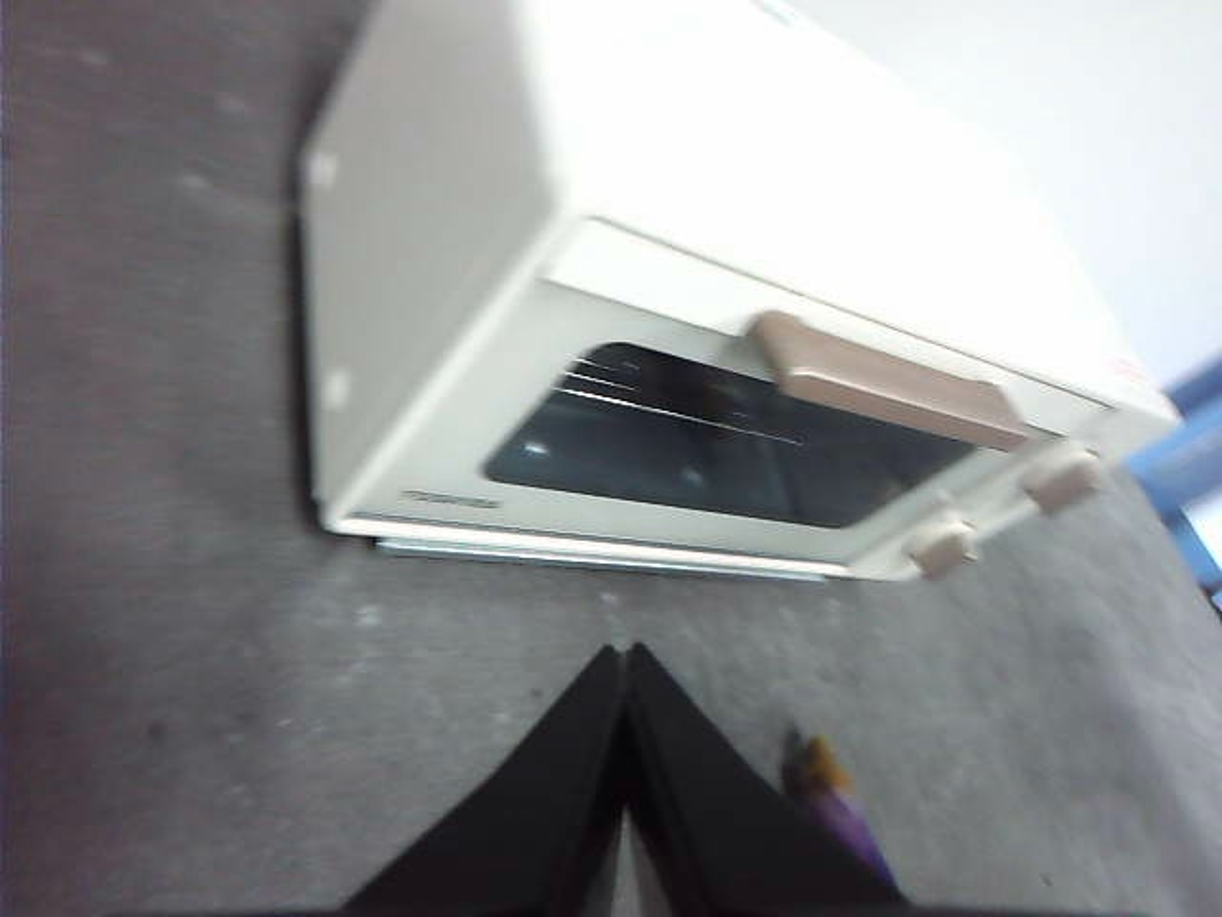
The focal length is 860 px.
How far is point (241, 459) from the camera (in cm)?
35.6
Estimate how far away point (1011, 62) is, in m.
0.904
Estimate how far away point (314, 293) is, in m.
0.377
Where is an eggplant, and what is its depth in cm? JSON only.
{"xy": [835, 812], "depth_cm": 41.1}
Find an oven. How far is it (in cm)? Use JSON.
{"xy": [573, 190], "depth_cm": 22.1}
